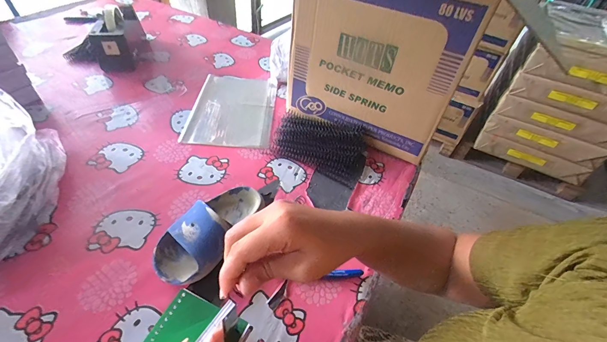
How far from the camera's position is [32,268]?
38.8cm

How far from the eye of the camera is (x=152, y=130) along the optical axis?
597mm

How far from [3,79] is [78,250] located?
44.3 cm

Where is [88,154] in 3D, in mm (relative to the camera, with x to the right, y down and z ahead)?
(-391, -31, 538)

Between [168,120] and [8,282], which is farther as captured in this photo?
[168,120]

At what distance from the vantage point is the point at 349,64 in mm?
518

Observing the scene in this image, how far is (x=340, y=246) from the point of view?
240 mm

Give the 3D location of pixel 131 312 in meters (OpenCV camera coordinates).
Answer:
(-0.211, 0.173, 0.362)

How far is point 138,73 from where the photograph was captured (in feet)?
2.424

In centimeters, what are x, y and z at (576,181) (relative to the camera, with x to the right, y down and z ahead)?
(148.5, 5.9, 161.0)

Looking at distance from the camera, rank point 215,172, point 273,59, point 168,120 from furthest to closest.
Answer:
point 273,59 → point 168,120 → point 215,172

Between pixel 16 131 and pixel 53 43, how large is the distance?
58.4 cm

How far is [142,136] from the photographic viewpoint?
1.914 feet

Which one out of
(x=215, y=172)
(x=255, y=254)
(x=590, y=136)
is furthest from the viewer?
(x=590, y=136)

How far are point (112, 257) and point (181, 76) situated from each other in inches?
19.68

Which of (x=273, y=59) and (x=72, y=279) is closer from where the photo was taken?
(x=72, y=279)

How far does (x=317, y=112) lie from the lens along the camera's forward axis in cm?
61.8

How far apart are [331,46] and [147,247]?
1.432ft

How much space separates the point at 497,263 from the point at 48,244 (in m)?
0.549

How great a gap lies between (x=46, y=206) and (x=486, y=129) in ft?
6.167

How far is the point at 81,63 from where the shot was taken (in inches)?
29.44

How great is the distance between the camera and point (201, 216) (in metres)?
0.401

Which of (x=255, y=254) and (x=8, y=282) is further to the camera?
(x=8, y=282)
